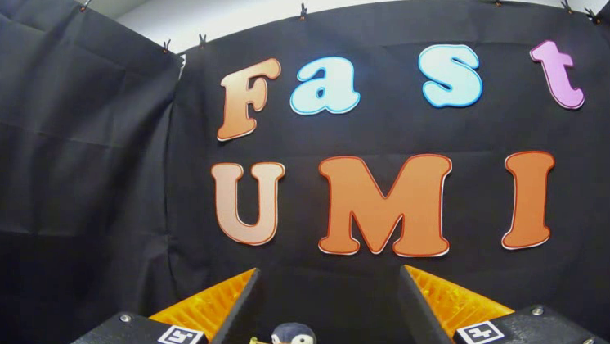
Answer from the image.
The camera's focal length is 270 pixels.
nearest pick (pixel (482, 192), pixel (162, 161)): Pixel (482, 192).
nearest pick (pixel (225, 7), pixel (384, 45)): Pixel (384, 45).
nearest pick (pixel (351, 44), pixel (374, 297)): Pixel (374, 297).
pixel (226, 63) depth (from camera): 106.3 cm.
range pixel (226, 63) to pixel (482, 192): 111.5 cm.
pixel (384, 45) ↔ pixel (351, 44) distance: 11.3 cm.
point-to-point distance pixel (225, 7)–pixel (374, 297): 218.2 cm.
